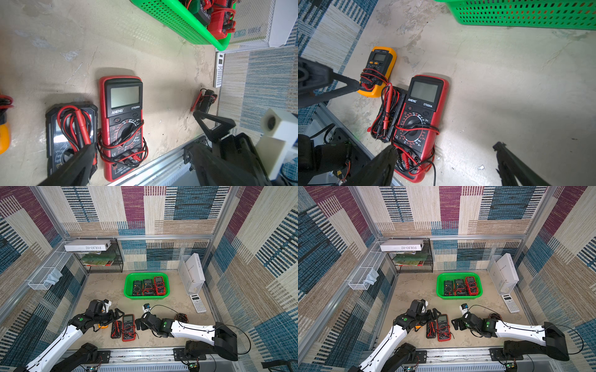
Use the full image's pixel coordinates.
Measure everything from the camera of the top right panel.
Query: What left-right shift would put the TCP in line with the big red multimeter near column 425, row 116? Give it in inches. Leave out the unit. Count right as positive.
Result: -1.6
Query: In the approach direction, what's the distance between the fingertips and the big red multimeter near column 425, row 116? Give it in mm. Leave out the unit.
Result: 102
